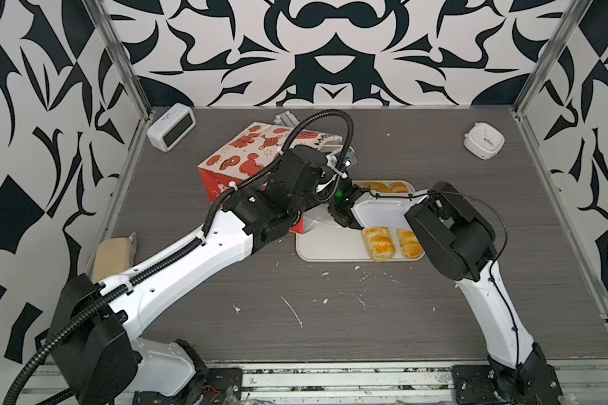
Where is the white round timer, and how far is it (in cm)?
(484, 140), 111.0 cm
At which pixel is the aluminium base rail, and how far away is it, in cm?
(367, 403), 74.1 cm
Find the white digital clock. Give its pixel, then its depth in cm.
(172, 125), 108.9 cm
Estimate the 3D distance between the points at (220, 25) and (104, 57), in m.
0.323
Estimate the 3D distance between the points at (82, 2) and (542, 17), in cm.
116.0
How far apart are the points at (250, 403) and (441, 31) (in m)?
0.982
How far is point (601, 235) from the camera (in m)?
0.929
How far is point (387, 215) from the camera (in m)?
0.693
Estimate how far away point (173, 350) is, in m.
0.619
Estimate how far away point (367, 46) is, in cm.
111.4
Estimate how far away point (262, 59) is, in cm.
114.4
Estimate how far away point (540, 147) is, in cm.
119.9
